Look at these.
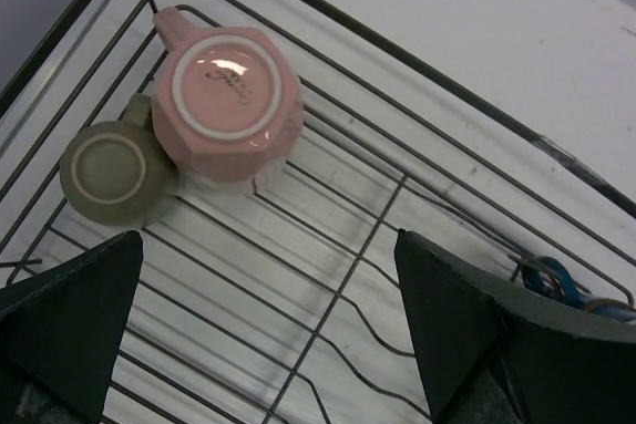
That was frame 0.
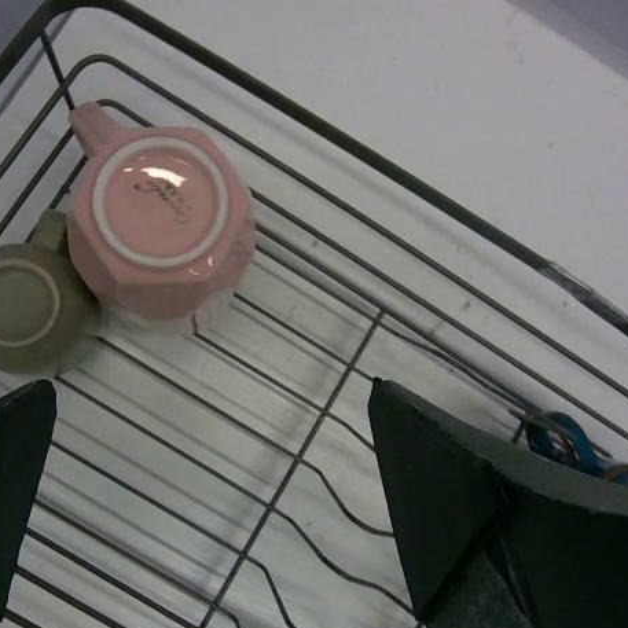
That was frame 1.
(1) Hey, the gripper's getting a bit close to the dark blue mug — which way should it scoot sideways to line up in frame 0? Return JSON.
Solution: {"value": "right"}
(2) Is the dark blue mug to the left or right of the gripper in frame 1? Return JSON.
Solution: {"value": "right"}
